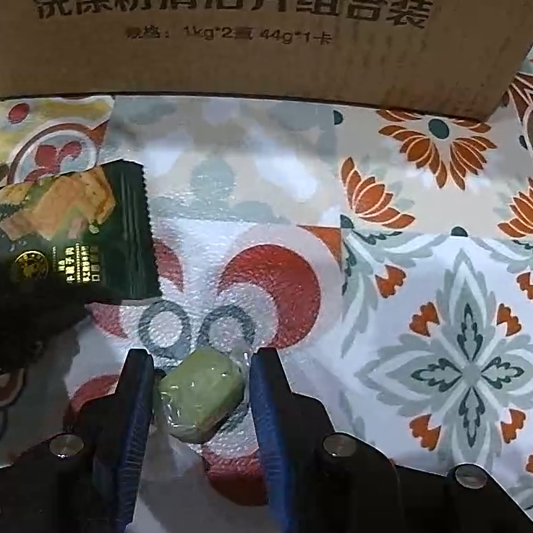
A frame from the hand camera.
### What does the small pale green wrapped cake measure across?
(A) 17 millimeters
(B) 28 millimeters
B

